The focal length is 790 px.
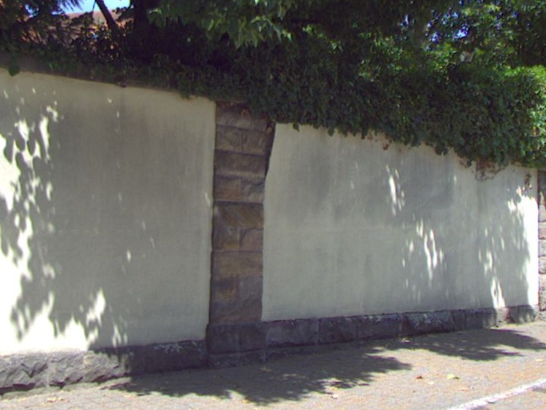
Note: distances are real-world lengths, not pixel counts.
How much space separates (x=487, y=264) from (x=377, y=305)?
6.67 ft

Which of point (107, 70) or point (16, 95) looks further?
point (107, 70)

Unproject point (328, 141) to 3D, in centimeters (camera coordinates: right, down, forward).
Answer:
(52, -59, 790)

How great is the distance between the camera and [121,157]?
6.27 meters

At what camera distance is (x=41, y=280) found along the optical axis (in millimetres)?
5751

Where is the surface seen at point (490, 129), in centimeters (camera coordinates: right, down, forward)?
(243, -83, 946)

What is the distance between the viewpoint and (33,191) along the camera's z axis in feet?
18.7

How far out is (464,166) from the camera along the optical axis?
9562 mm

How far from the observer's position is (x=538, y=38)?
1376 centimetres

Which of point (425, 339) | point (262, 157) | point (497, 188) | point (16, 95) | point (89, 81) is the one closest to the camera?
point (16, 95)

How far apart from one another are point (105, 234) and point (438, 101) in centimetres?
445

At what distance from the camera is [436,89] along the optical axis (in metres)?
9.35

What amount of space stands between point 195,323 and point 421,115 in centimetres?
349

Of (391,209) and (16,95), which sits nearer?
(16,95)

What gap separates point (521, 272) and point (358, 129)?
3.44 m

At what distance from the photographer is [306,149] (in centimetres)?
771

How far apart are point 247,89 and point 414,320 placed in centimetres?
320

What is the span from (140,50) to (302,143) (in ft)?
5.74

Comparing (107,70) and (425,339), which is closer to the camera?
(107,70)

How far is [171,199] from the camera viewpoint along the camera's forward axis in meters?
6.60

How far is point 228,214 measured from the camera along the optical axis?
695cm

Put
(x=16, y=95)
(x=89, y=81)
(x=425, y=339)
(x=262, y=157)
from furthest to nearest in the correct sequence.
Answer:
(x=425, y=339)
(x=262, y=157)
(x=89, y=81)
(x=16, y=95)

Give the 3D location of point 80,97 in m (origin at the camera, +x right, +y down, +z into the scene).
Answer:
(-1.50, -0.80, 6.02)
